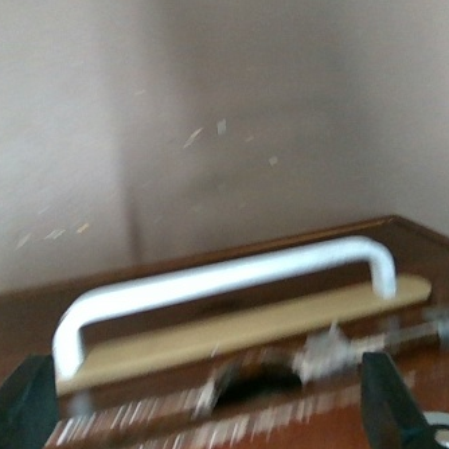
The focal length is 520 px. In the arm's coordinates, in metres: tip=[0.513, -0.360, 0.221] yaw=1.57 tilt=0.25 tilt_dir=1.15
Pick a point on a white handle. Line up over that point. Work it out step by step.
White handle: pixel (102, 304)
Where the gripper would land: (180, 276)
Error right in the image ≈ -0.036 m
Error up in the image ≈ -0.009 m
Image right, in the arm's axes = (cos(yaw), sin(yaw)) = (cos(1.57), sin(1.57)) = (0.001, 1.000)
Image up, in the arm's axes = (-sin(yaw), cos(yaw)) = (-1.000, 0.001)
Move = error right × image right + error up × image up = -0.036 × (0.001, 1.000) + (-0.009) × (-1.000, 0.001) = (0.009, -0.036) m
New position = tip + move = (0.513, -0.360) + (0.009, -0.036) = (0.522, -0.396) m
Distance to move = √(0.009² + (-0.036)²) = 0.037 m
Lined up before the move (within 0.02 m)? 0.037 ≥ 0.02, so no
